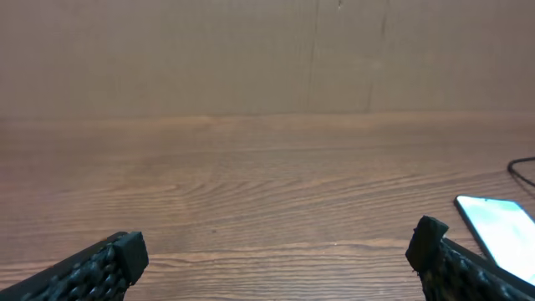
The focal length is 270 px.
Which side of the fingers is the phone on, and how far over? A rough figure will do. Write numbers in words.
Answer: twenty-eight centimetres to the right
From the fingertips, how far forward (along the gripper axis) is the phone? A rough figure will do. Write numbers in words.
Answer: eighteen centimetres
